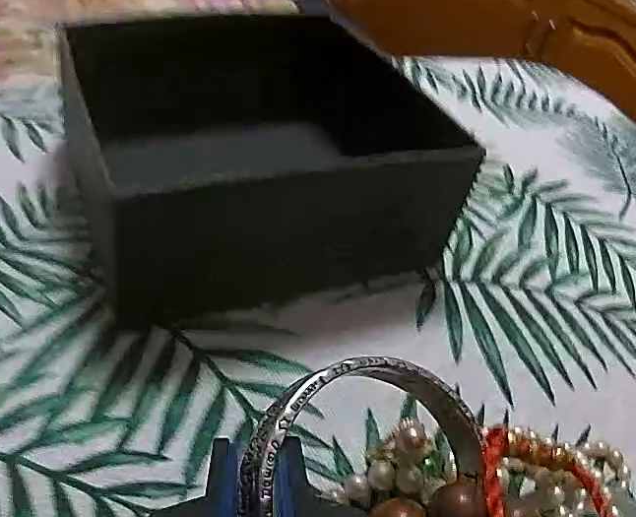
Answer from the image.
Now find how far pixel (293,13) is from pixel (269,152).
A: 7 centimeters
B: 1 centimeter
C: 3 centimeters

A

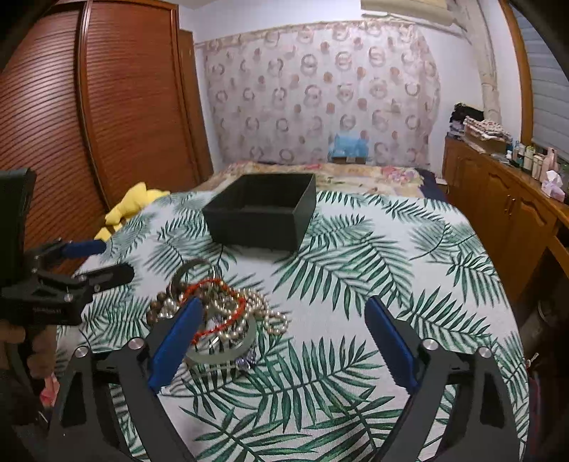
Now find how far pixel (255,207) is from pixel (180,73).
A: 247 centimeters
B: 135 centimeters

B

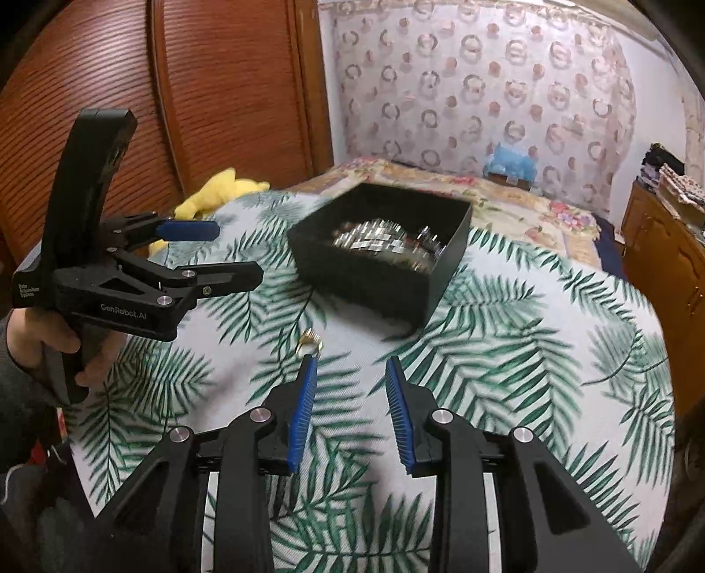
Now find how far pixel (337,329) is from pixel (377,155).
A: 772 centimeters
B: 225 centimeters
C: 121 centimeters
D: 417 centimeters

B

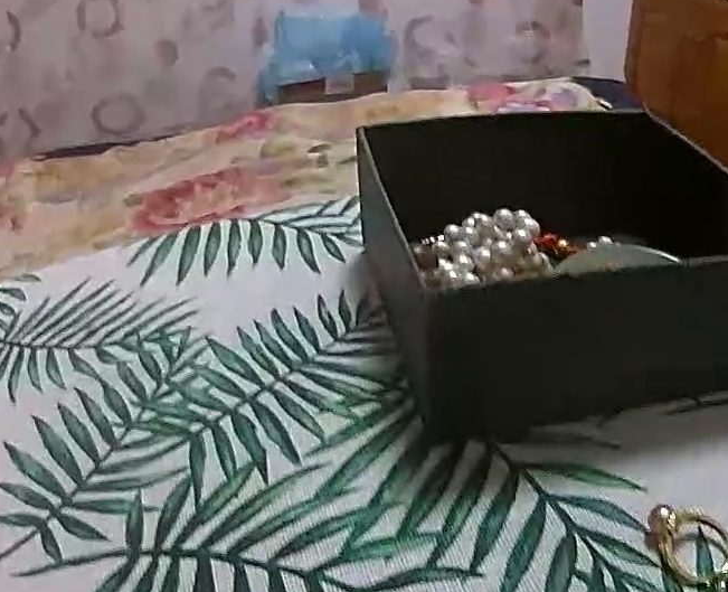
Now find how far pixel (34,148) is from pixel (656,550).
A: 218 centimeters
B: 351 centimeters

A

